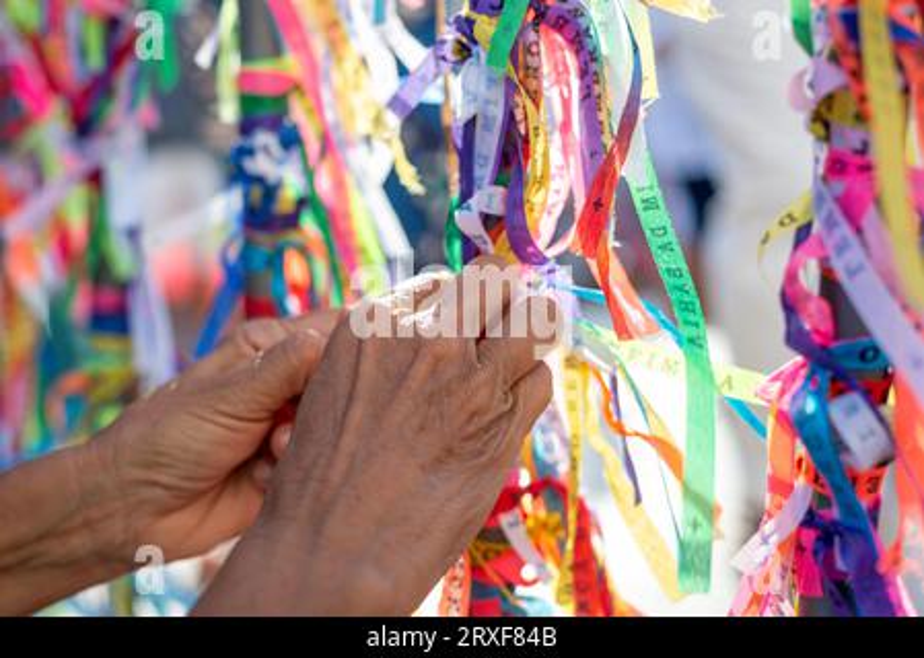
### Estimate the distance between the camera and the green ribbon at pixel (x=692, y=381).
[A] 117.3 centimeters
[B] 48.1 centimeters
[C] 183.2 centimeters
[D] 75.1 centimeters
D

